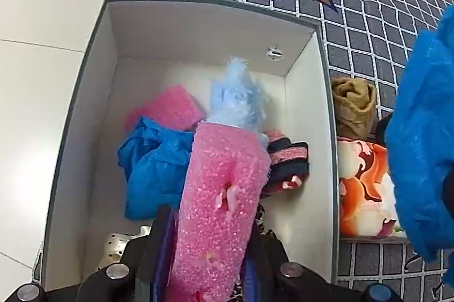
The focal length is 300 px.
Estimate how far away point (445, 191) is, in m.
0.071
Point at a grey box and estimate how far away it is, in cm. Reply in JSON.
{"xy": [69, 148], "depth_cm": 19.9}
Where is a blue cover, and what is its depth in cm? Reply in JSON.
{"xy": [151, 168], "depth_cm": 23.0}
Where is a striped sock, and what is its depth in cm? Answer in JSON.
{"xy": [287, 155], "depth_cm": 25.1}
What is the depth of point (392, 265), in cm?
26.9
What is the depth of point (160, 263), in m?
0.081
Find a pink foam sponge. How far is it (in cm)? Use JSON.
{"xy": [217, 220], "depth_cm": 7.7}
